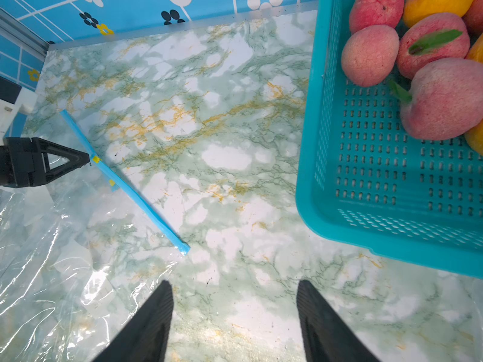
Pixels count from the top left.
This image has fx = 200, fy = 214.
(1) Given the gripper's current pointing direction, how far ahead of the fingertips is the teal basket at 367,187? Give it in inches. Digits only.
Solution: 6.7
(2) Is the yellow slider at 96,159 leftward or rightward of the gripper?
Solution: left
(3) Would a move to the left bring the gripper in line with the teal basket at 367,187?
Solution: No
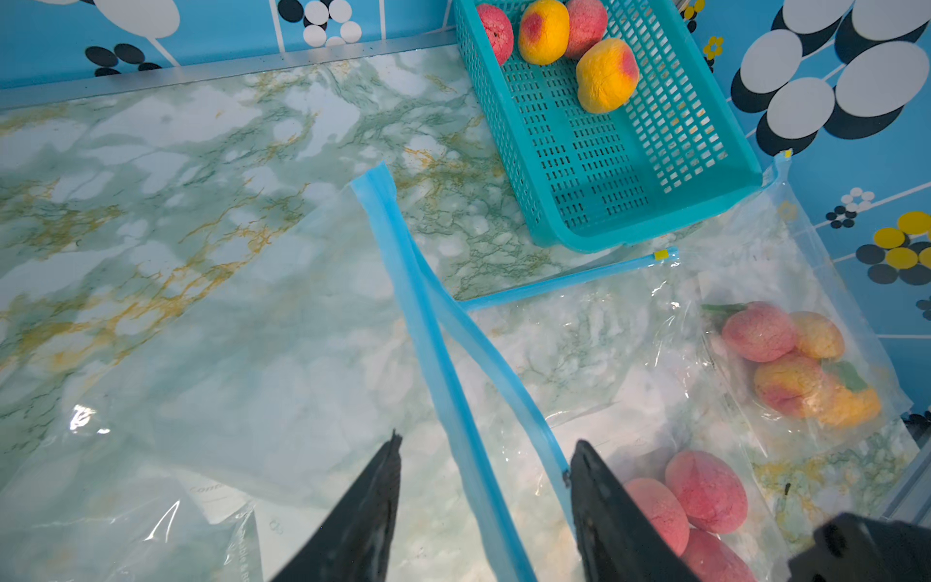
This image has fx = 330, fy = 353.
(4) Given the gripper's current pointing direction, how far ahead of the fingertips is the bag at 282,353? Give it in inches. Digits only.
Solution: 6.4
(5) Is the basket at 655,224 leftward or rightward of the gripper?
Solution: right
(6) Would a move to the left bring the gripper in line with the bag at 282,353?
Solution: Yes
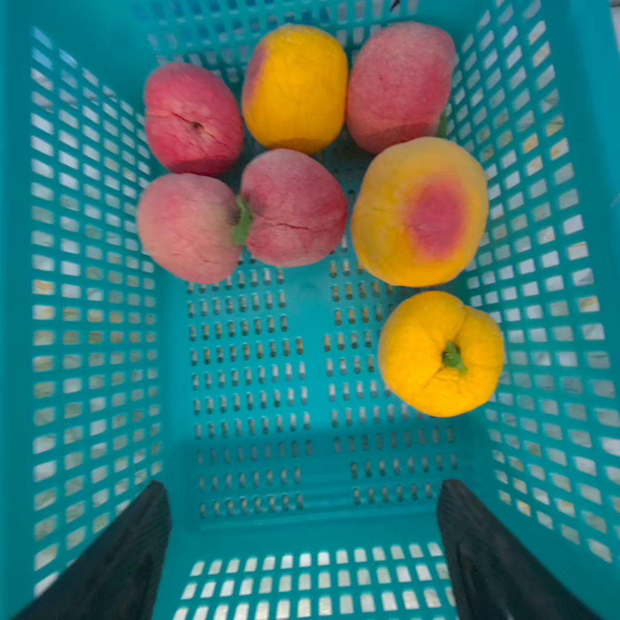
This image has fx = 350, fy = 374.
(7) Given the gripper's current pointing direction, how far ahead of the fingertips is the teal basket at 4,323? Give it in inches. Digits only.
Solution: 2.2
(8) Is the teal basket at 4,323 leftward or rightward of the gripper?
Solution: left
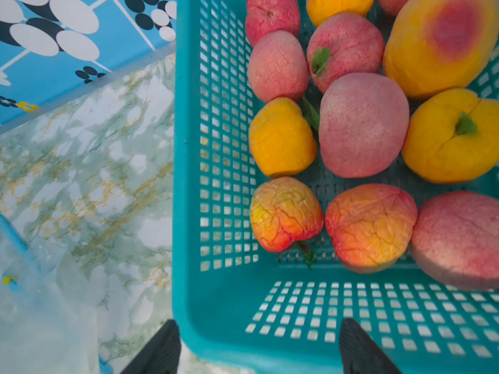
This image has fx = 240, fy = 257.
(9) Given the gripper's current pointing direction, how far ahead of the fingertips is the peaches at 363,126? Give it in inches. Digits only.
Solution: 4.6
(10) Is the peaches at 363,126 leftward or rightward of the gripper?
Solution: right
